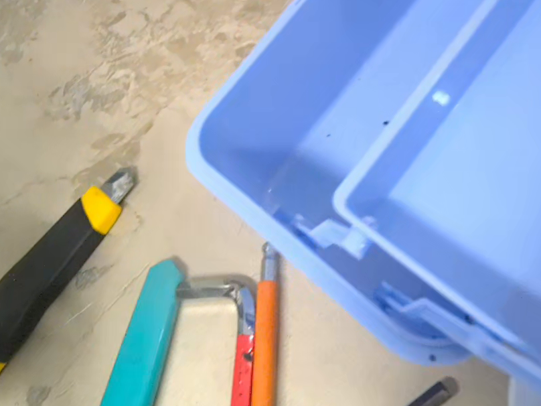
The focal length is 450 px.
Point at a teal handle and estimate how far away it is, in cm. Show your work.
Position in the image: (128, 400)
Opposite edges: (105, 389), (153, 405)
Size in the image = sqrt((153 - 105)^2 + (405 - 389)^2) = 51 px
Actual size ≈ 2.8 cm
Depth = focal length * actual size / size in the image = 450 * 2.8 / 51 = 24.7 cm
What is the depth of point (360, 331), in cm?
22.8
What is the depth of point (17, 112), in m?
0.378
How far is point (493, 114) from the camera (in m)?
0.166
